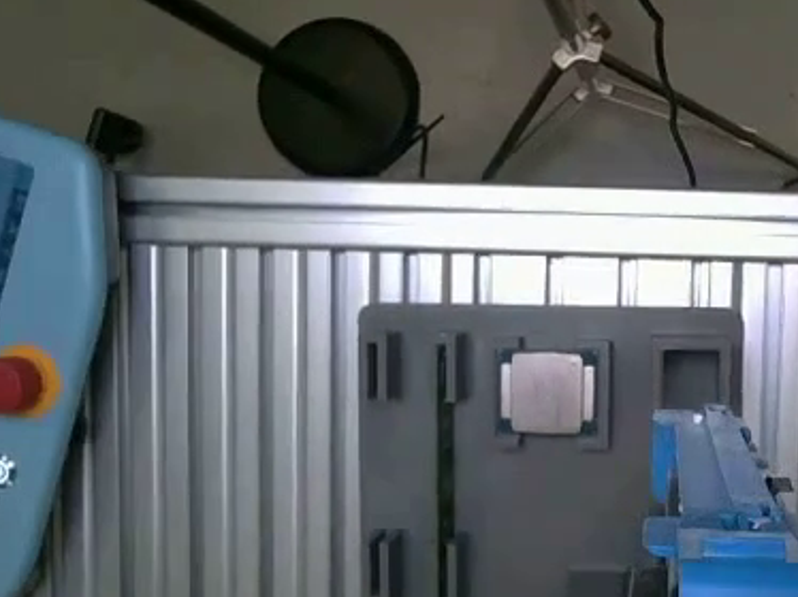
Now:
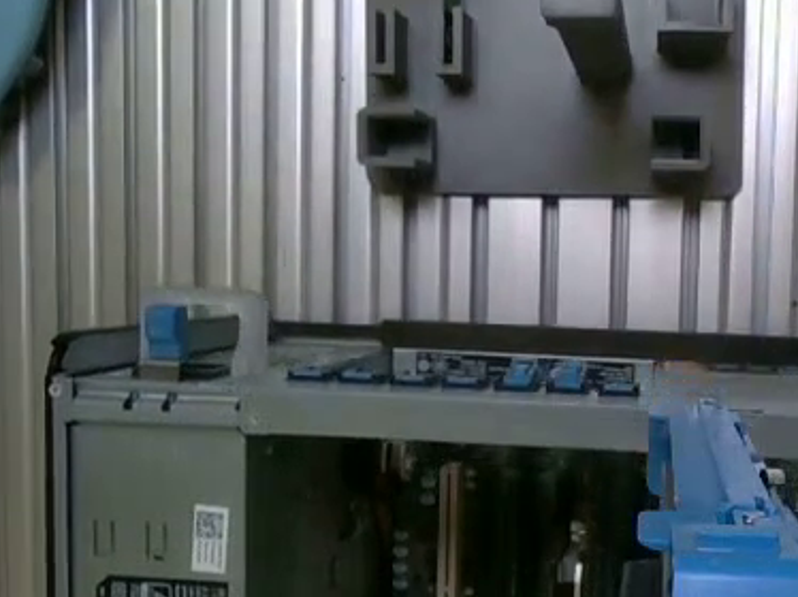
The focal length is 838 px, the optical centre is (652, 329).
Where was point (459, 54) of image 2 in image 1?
[454, 582]
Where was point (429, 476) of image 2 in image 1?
out of view
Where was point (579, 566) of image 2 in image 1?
out of view
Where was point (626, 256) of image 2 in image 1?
out of view
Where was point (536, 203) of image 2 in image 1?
out of view
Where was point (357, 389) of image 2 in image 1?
out of view
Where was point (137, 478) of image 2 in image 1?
out of view
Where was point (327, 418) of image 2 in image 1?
out of view
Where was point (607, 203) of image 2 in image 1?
out of view
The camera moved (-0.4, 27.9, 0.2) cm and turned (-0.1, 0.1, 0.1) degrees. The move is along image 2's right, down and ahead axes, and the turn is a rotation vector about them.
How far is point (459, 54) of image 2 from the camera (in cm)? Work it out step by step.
Same point in image 1: (454, 582)
Lens distortion: small
Without the rotation = (454, 582) rotated by (0.1, -0.1, -0.1) degrees = (453, 581)
Disparity in y = 581 − 54 = 527 px
Pixels from centre = 581 − 329 = 252 px
Depth = (focal length × move down − pixels from centre × move ahead) ÷ disparity = (838 × 27.9 − 252 × 0.2) ÷ 527 = (23380.2 − 50.4) ÷ 527 = 23329.8 ÷ 527 = 44.3 cm
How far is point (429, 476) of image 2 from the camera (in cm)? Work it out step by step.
Same point in image 1: out of view, so can't triangulate
Estimated depth ≈ 45.0 cm
